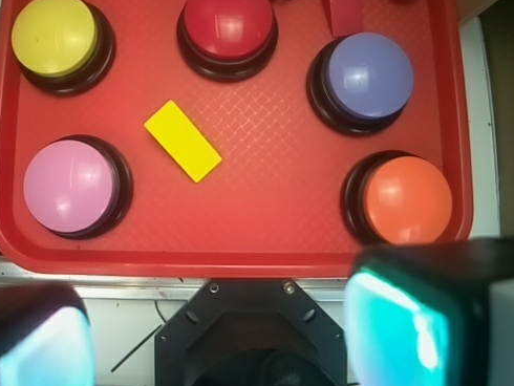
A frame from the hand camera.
Q1. How long does the yellow wedge block measure from end to end?
A1. 6.4 cm

Q2. What is the distance between the camera and the yellow button?
A2. 26.1 cm

Q3. Ignore everything else; how wide is the yellow wedge block?
A3. 3.1 cm

